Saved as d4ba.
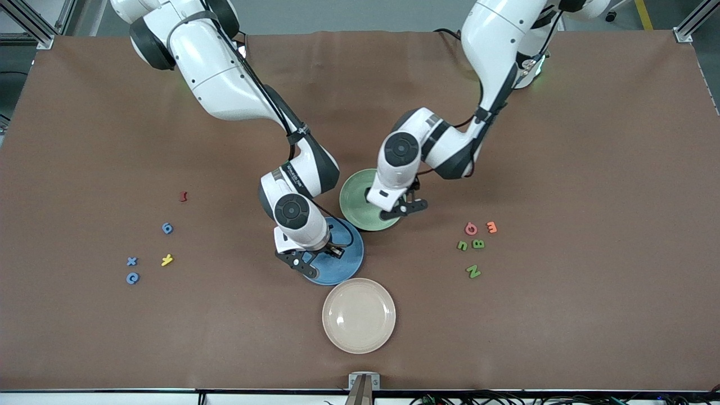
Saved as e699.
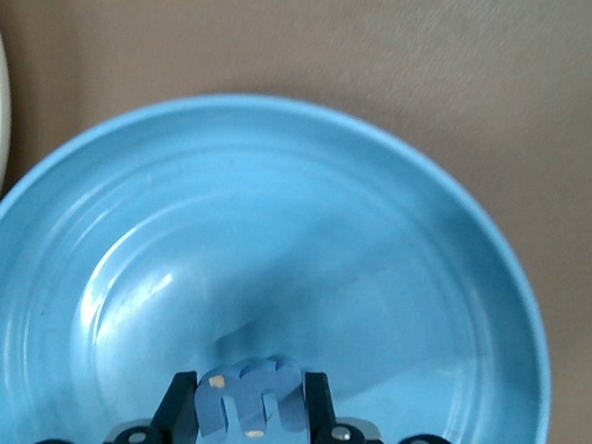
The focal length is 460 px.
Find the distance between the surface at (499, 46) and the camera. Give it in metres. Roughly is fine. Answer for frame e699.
0.15 m
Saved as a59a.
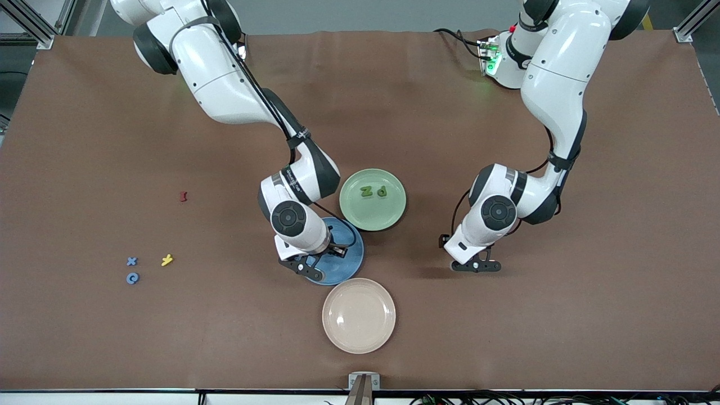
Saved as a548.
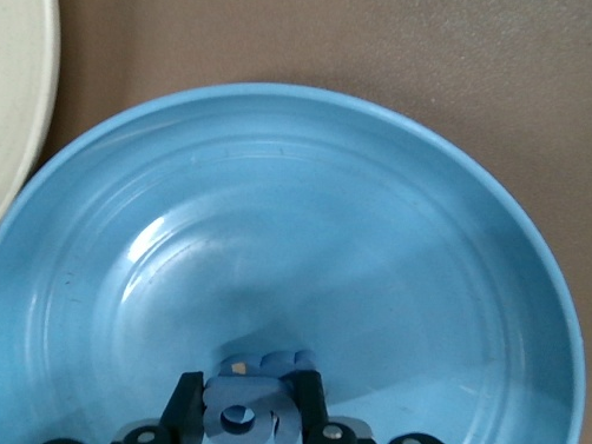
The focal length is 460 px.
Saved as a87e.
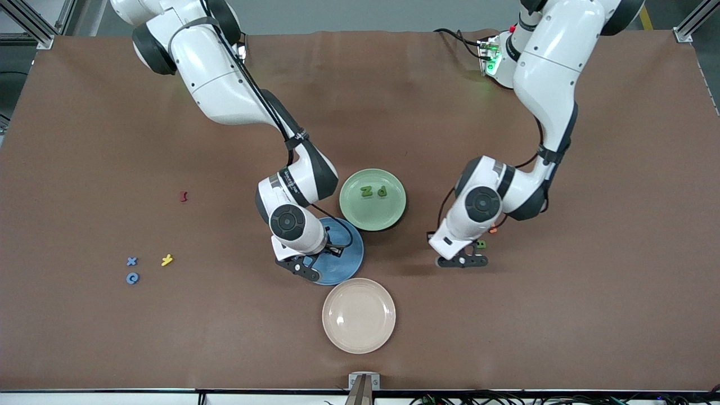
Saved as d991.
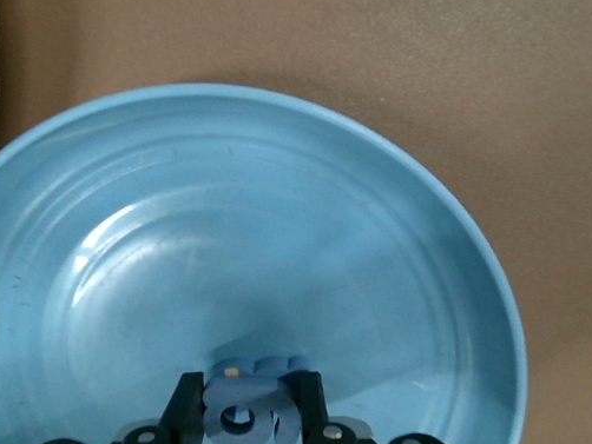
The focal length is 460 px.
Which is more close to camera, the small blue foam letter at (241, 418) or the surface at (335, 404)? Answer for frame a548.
The small blue foam letter at (241, 418)
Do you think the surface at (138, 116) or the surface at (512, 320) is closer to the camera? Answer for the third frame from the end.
The surface at (138, 116)
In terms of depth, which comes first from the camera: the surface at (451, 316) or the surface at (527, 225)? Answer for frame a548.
The surface at (527, 225)
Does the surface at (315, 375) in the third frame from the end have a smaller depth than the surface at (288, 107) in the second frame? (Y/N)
N
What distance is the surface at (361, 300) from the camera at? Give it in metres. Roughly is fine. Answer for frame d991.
0.16 m
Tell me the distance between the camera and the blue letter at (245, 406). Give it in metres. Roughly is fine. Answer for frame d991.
0.14 m
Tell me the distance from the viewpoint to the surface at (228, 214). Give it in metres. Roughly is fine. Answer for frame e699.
0.16 m
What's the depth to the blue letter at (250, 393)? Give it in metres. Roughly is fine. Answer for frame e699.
0.14 m
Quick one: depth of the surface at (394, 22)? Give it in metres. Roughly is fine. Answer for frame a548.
0.15 m
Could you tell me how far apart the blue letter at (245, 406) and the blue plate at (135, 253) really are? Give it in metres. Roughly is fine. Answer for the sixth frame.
0.06 m
